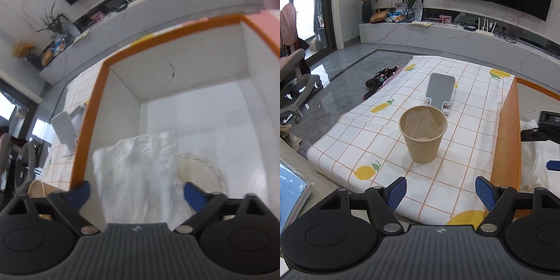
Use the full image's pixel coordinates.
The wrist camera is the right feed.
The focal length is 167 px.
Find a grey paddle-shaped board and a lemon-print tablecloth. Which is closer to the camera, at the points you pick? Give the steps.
Grey paddle-shaped board: pixel (441, 90), depth ≈ 40.1 cm
Lemon-print tablecloth: pixel (374, 134), depth ≈ 34.5 cm
Depths: 34.5 < 40.1
Closer: lemon-print tablecloth
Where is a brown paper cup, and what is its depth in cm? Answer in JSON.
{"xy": [423, 133], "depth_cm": 30.6}
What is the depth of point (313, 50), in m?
1.555
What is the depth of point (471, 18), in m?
1.480
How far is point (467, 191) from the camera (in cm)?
27.5
